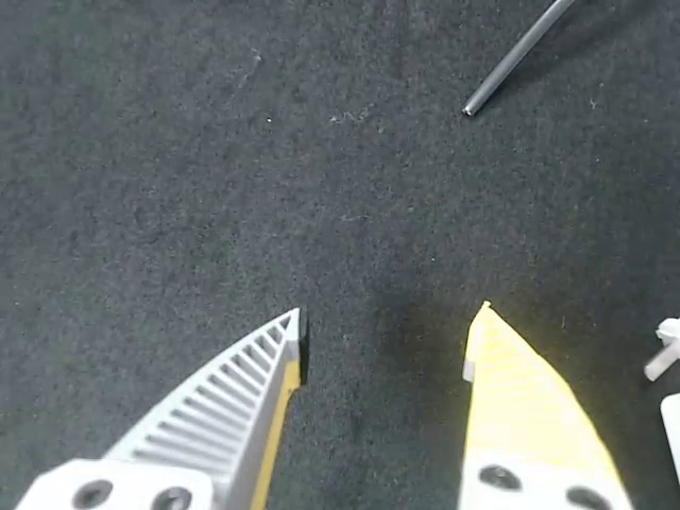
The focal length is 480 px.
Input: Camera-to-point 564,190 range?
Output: 16.2 centimetres.
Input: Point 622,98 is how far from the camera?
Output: 16.4 centimetres.
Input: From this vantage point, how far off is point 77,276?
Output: 17.2 centimetres.
